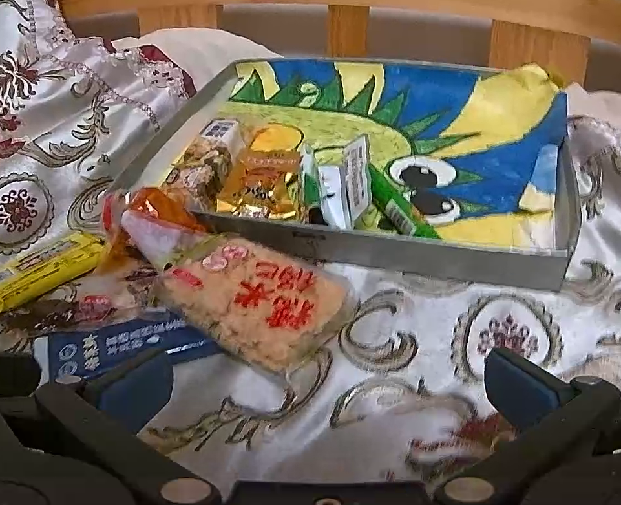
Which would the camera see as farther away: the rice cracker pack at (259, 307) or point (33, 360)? The rice cracker pack at (259, 307).
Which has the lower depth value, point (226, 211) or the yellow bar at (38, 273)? The yellow bar at (38, 273).
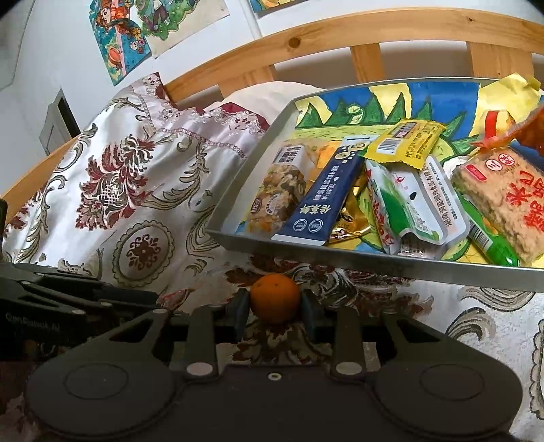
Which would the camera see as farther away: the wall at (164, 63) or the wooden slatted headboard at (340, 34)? The wall.
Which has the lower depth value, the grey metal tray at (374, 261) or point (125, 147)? The grey metal tray at (374, 261).
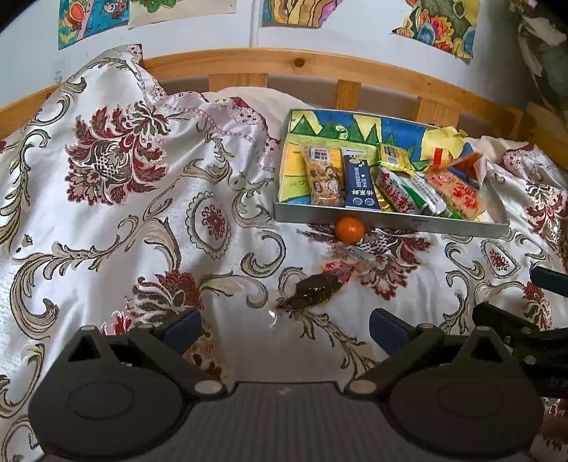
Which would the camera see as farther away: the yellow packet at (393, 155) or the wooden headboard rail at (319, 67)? The wooden headboard rail.
